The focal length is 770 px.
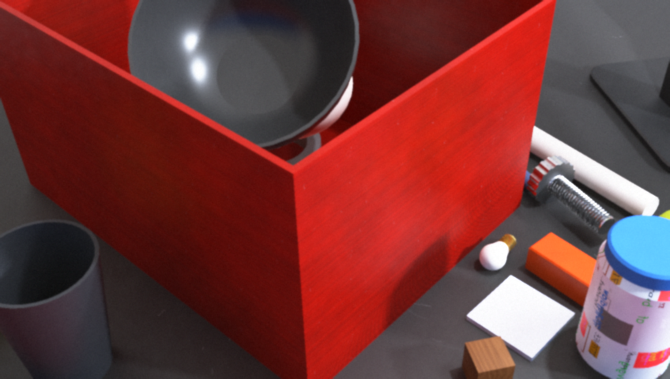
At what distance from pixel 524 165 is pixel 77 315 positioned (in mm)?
414

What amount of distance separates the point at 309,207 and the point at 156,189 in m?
0.167

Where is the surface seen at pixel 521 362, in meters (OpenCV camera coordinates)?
(0.148, 0.137, 0.610)

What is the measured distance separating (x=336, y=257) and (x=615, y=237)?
0.201m

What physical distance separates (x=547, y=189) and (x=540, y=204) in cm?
2.1

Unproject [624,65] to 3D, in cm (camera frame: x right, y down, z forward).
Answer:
(35.3, -15.1, 93.7)

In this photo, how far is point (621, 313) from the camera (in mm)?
548

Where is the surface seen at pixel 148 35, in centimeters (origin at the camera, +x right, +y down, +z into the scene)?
(-16.0, -13.2, 65.9)

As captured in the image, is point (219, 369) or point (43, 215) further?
point (43, 215)

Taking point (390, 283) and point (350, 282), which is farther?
point (390, 283)

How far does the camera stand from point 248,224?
515mm

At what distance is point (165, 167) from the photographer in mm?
559

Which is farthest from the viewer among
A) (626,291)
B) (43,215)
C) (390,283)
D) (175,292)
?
(43,215)

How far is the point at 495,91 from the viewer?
1.980 ft

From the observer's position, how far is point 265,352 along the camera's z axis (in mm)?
598

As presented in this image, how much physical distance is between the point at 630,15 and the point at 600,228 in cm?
48.8

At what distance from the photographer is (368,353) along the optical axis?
0.620 meters

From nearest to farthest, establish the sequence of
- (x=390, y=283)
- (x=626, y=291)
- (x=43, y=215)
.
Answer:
1. (x=626, y=291)
2. (x=390, y=283)
3. (x=43, y=215)

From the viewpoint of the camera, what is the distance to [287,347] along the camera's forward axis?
0.566 m

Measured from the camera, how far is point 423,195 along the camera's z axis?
0.586 m

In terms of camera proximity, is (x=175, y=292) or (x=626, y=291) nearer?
(x=626, y=291)

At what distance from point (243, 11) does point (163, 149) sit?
0.697 feet

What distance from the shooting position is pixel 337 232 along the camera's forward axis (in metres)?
0.513
